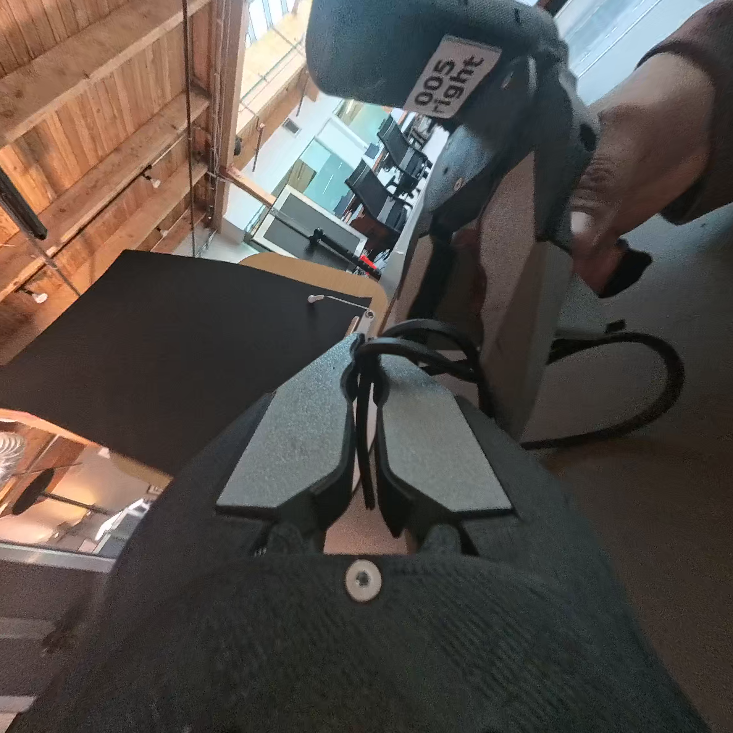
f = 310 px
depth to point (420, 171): 3.61 m.
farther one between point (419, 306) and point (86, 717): Point (419, 306).
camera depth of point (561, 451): 0.19 m.
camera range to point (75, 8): 2.51 m.
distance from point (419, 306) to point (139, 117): 5.51 m.
